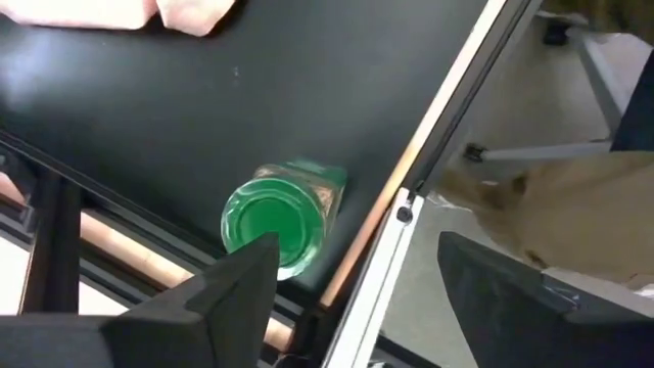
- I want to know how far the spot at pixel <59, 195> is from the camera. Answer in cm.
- roughly 22.6 centimeters
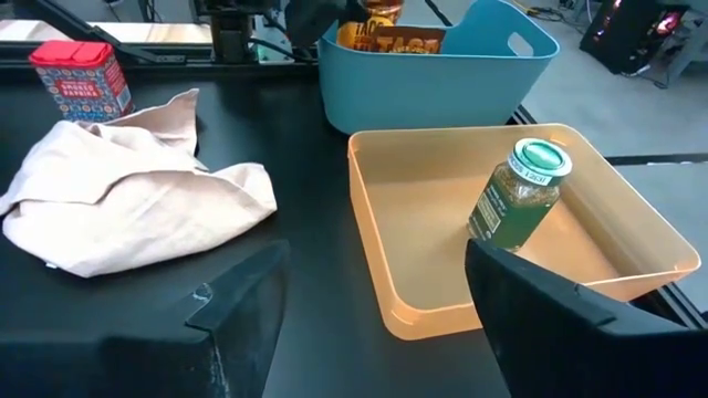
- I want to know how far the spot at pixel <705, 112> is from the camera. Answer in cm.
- roughly 238.5 centimeters
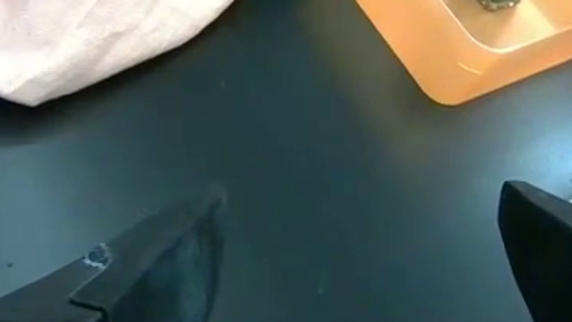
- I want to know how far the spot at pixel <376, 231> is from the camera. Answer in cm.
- roughly 28.1 centimeters
